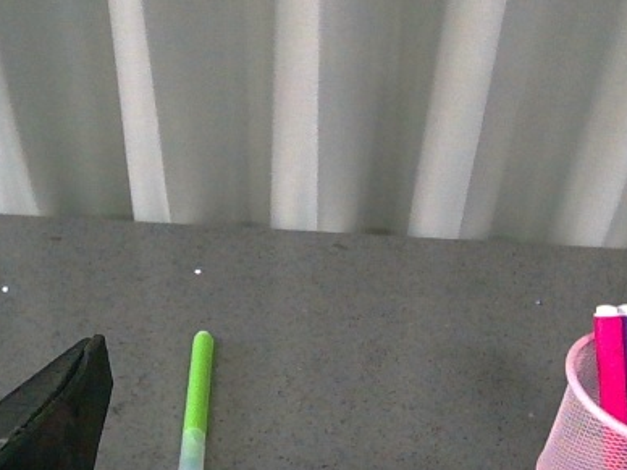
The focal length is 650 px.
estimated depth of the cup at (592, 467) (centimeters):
36.2
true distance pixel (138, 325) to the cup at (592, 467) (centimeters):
34.9
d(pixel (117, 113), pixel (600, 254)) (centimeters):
50.9
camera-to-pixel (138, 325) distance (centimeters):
53.1
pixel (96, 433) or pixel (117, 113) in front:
pixel (96, 433)
